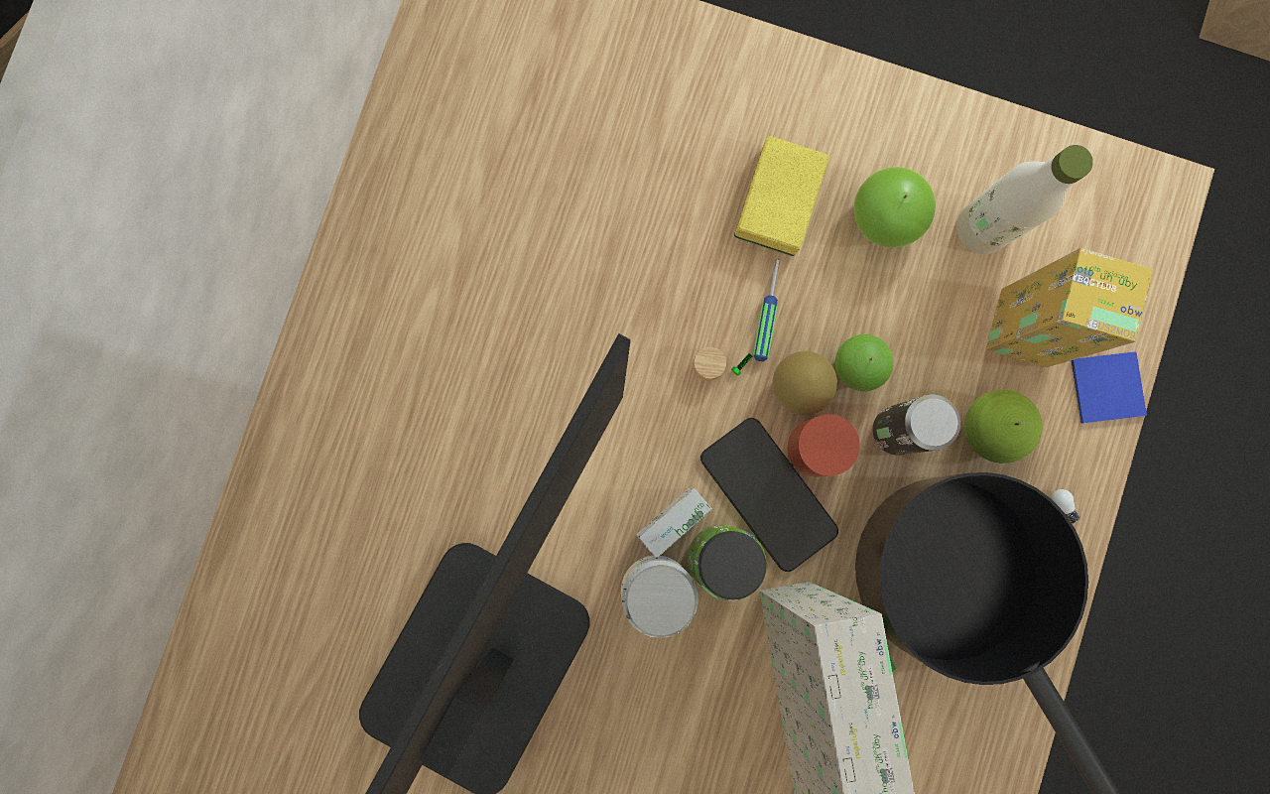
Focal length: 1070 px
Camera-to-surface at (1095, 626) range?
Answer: About 77.5in
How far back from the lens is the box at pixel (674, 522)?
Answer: About 41.1in
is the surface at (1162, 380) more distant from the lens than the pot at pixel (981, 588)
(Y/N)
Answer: Y
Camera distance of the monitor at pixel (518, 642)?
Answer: About 43.3in
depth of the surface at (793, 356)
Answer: About 43.1in
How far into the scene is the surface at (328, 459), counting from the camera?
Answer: About 44.2in
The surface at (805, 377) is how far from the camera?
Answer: About 42.3in
